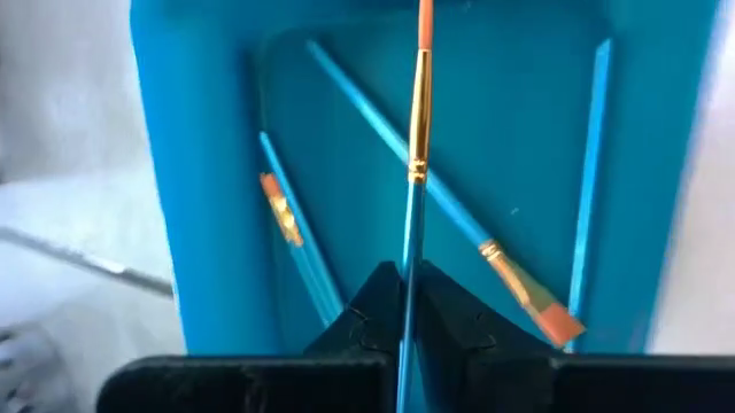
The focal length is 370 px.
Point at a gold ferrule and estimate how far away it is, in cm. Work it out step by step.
Pixel: (490, 251)
Opposite edges: (485, 242), (530, 300)
Size in the image = √((530 - 485)² + (300 - 242)²) = 73 px
Physical size ≈ 3.4 cm
Depth = focal length × physical size / size in the image = 370 × 3.4 / 73 = 17.2 cm
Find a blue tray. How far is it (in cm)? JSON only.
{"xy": [236, 82], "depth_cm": 18.5}
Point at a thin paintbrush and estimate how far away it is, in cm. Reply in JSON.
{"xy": [559, 326], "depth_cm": 17.0}
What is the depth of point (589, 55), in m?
0.14
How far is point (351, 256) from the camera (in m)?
0.21
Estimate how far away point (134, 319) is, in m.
1.91
